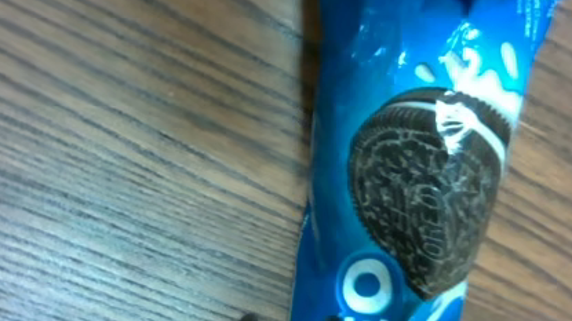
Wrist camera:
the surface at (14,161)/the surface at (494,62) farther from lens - The surface at (14,161)
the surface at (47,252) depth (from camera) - 12.8 cm
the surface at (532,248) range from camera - 14.6 cm
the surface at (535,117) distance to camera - 13.3 cm
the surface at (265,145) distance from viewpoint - 12.5 cm
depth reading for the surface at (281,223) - 13.3 cm
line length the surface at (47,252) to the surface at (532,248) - 15.2 cm
